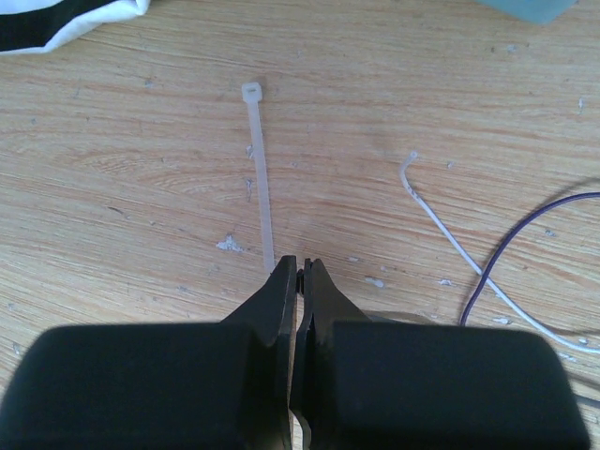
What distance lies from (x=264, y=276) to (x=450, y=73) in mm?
114

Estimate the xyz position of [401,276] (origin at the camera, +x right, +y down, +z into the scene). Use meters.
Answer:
(0.044, 0.022, 0.154)

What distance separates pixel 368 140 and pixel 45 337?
13.6cm

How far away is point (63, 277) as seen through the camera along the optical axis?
19.0 centimetres

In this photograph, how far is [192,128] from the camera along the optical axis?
6.60 inches

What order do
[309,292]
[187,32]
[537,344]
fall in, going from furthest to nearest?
[187,32], [309,292], [537,344]

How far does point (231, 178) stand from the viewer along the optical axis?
16.6 cm

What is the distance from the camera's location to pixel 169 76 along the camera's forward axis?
168mm

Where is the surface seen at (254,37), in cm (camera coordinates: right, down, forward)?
(-1.8, -8.0, 15.8)

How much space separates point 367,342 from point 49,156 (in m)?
0.206

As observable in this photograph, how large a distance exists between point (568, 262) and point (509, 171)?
0.042 meters

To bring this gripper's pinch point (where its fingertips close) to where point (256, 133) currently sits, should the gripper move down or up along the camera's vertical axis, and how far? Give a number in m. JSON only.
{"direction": "up", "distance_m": 0.056}

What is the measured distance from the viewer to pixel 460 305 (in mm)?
150

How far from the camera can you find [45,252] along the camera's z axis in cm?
19.1

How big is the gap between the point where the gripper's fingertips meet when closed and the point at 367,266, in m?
0.037

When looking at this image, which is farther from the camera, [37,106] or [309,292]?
[37,106]

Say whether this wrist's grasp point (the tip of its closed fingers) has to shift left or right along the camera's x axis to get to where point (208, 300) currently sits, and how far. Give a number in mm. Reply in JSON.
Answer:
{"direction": "left", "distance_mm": 35}

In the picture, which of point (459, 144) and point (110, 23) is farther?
point (110, 23)

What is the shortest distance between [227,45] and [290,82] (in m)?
0.033

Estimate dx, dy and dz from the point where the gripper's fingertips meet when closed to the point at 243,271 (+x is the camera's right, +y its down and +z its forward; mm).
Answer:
(-18, 4, 19)

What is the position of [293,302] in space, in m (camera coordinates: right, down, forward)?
(-0.001, 0.021, 0.097)

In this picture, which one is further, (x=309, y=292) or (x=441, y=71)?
(x=441, y=71)

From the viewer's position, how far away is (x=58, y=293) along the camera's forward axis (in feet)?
0.629

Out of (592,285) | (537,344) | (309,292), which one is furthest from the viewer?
(592,285)

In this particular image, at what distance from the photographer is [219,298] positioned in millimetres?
172

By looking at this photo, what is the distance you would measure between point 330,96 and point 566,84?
3.49 inches

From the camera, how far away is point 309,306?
93 mm
